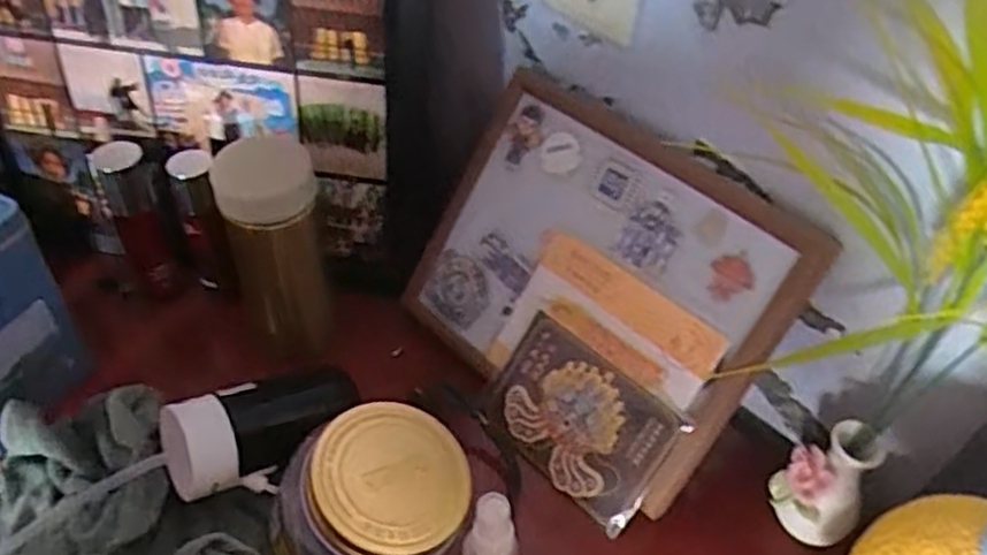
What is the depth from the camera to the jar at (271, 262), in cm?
59.6
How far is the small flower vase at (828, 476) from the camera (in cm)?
51.2
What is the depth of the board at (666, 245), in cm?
57.7
